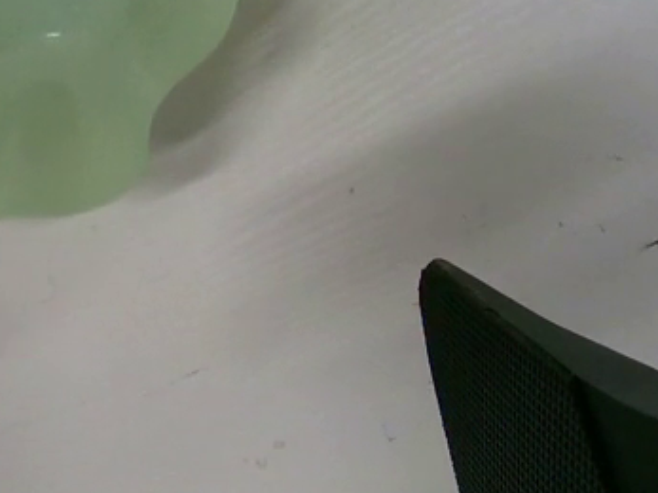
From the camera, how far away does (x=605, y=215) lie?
11.50 inches

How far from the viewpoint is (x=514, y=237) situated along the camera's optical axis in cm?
29.9

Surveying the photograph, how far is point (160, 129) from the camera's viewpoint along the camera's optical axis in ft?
0.970

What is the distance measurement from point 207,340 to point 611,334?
0.167 metres

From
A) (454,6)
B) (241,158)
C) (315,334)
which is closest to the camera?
(454,6)

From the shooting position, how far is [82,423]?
1.188ft

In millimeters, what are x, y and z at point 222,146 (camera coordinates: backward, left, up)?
(-296, 43, 40)

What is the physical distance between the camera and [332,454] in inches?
13.84

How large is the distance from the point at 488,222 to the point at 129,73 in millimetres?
148

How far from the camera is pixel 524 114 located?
0.280m

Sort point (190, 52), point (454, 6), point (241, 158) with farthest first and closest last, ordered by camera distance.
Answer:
point (241, 158) → point (454, 6) → point (190, 52)

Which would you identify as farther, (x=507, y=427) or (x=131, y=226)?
(x=131, y=226)

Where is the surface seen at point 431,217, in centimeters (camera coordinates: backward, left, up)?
(-30.0, -3.9, 1.2)

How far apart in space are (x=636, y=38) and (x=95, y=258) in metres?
0.231

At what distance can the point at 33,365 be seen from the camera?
35.1cm

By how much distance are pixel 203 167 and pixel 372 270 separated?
0.266 ft

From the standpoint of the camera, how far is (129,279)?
0.326 m

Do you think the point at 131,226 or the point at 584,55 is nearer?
the point at 584,55

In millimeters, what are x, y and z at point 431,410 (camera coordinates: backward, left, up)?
(-336, -43, -70)

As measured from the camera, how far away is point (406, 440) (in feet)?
1.128

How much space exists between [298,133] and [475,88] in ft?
0.223

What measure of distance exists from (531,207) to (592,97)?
46 millimetres

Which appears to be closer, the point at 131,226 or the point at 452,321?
the point at 452,321
